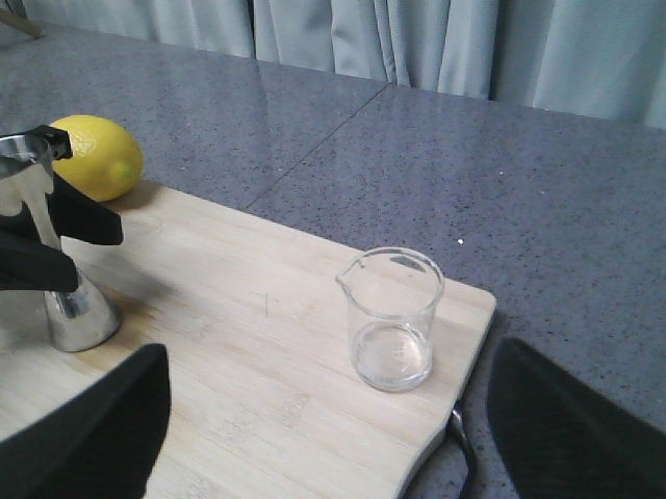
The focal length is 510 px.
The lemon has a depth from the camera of 0.374 m.
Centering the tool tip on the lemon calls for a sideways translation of 0.165 m to the left.
